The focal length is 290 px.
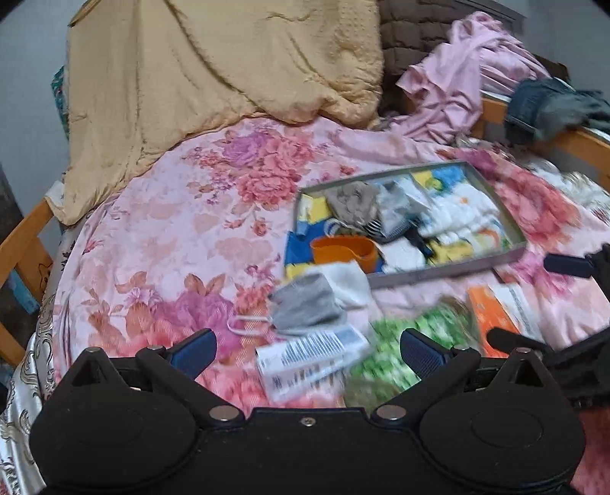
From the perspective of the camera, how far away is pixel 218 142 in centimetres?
68.8

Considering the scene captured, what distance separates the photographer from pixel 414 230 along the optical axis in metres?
0.387

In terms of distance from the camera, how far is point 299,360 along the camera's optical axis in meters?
0.257

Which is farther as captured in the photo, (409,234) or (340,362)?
(409,234)

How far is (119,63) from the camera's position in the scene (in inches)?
26.18

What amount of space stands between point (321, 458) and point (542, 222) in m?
0.468

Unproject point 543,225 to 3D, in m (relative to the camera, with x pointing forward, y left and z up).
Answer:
(0.326, -0.363, 0.058)

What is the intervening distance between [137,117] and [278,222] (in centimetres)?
62.2

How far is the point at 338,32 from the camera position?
0.652 m

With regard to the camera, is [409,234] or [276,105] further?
[276,105]

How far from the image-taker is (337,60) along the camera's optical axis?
0.713 metres

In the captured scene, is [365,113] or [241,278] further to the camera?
[365,113]

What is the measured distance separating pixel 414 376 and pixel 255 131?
0.700 meters

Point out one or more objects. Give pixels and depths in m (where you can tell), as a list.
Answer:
- grey tray [450, 267]: 0.337 m
- white box [313, 362]: 0.257 m
- grey face mask [305, 305]: 0.322 m
- orange box [496, 320]
- white cloth [343, 280]: 0.340 m
- orange cup [343, 251]: 0.392 m

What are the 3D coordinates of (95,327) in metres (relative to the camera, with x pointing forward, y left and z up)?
(0.256, 0.246, -0.074)

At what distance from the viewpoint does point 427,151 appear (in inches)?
21.17

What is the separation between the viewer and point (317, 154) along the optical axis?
645 millimetres

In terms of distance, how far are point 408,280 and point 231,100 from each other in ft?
2.305
